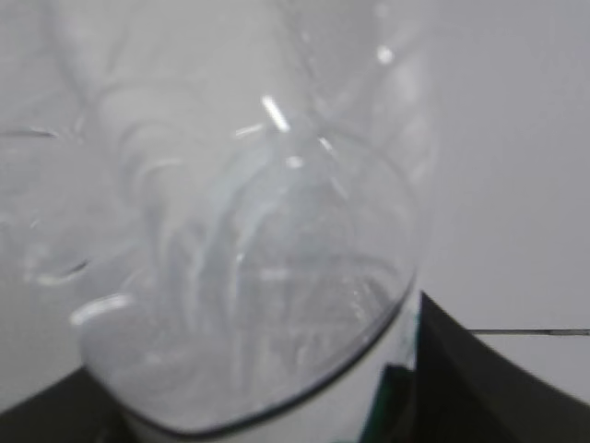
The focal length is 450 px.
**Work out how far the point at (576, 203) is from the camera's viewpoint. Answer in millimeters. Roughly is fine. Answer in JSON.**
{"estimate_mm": 319}

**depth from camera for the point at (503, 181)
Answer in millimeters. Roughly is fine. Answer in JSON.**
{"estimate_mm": 334}

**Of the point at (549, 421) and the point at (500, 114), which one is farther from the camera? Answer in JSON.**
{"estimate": "point at (500, 114)"}

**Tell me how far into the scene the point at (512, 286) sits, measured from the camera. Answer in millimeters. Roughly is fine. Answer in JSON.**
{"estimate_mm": 328}

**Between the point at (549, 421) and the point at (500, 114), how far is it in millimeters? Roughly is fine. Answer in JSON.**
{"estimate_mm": 311}

